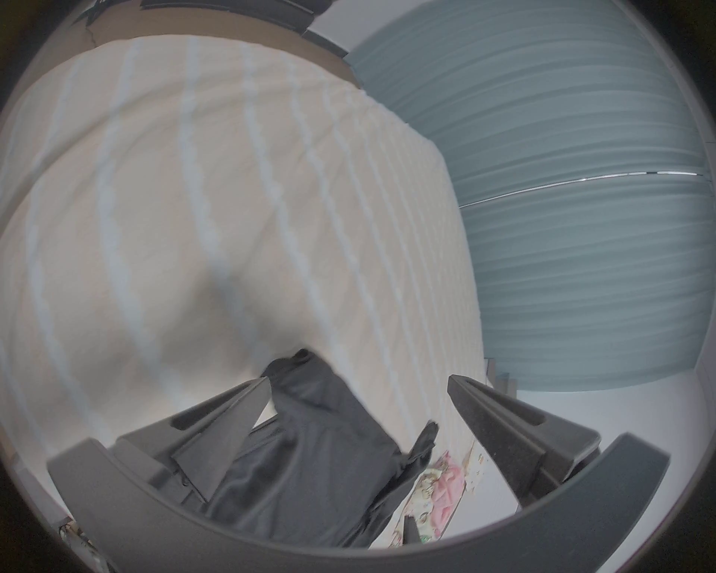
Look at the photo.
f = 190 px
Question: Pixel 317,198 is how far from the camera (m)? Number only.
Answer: 0.221

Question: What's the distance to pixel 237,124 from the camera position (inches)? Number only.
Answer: 5.6

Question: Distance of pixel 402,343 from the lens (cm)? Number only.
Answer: 32.7

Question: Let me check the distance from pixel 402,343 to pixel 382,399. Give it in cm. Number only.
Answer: 10.1

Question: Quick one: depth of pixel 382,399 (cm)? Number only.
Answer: 27.3

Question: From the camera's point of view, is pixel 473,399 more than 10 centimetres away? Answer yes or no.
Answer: No.

